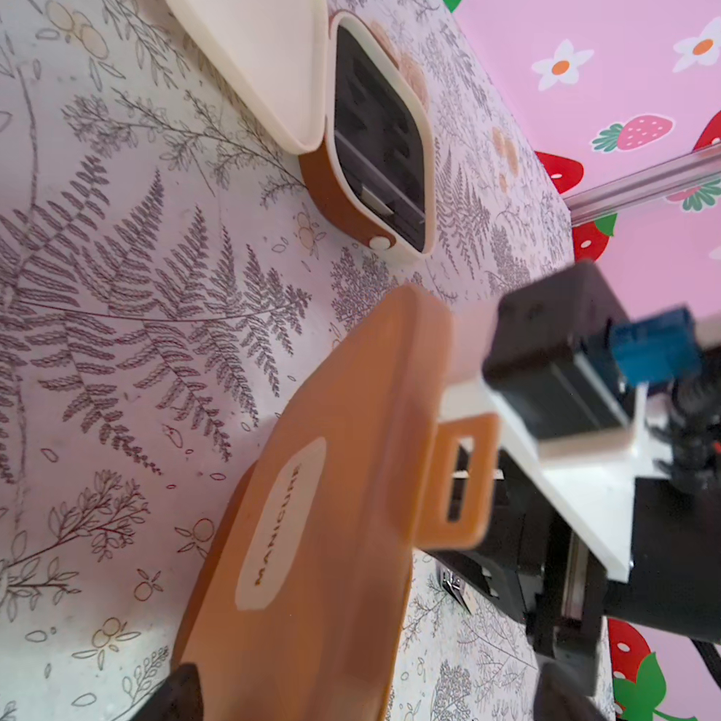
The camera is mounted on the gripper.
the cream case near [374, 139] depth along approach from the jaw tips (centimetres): 23.9
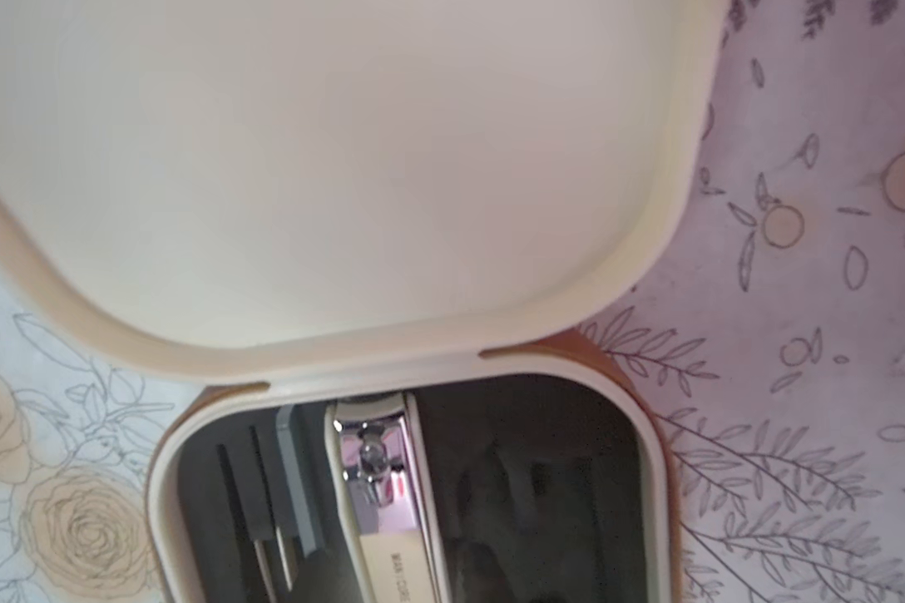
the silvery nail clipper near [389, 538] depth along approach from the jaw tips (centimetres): 2.1
